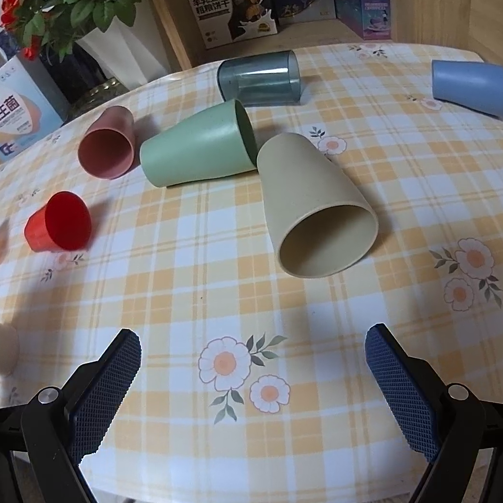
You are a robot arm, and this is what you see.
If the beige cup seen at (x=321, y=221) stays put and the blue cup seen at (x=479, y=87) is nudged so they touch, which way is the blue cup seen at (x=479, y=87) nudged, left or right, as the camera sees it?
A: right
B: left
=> B
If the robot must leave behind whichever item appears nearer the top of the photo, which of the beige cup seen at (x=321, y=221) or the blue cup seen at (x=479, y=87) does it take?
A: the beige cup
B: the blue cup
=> A
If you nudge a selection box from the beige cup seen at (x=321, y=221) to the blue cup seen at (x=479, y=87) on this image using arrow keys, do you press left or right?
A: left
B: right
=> B
